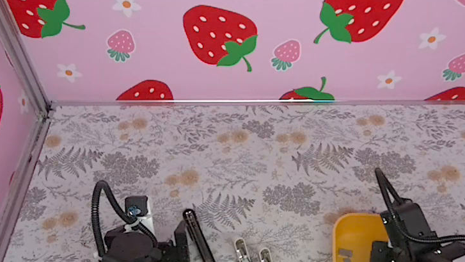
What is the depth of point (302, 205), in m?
1.040
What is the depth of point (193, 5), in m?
1.065
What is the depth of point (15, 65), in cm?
113.3
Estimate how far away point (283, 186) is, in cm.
107.4
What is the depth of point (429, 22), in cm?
109.5
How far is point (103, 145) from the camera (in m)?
1.152
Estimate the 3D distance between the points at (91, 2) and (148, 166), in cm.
39.3
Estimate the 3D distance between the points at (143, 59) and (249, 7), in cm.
30.3
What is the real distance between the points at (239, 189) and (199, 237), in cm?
16.0
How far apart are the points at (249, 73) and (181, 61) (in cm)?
17.3
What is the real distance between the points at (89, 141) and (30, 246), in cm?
29.4
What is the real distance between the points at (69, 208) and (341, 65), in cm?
74.0
